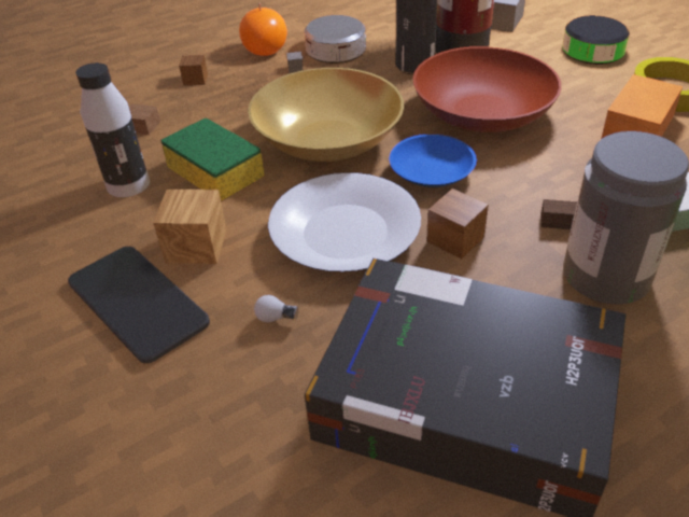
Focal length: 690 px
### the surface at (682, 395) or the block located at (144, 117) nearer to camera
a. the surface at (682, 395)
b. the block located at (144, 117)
a

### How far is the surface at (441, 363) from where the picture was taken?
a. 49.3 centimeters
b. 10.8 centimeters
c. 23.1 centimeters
a

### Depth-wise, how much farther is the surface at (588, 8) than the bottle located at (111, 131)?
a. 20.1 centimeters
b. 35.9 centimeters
b

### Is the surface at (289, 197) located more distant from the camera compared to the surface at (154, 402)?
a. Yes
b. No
a

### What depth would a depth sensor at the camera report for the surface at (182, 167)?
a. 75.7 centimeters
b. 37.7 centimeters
a

